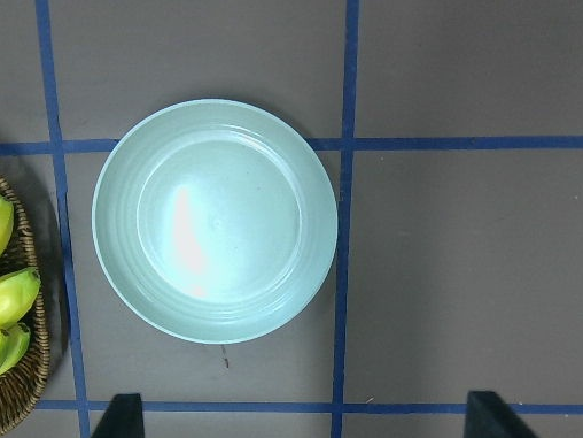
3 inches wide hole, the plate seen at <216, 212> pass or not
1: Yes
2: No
2
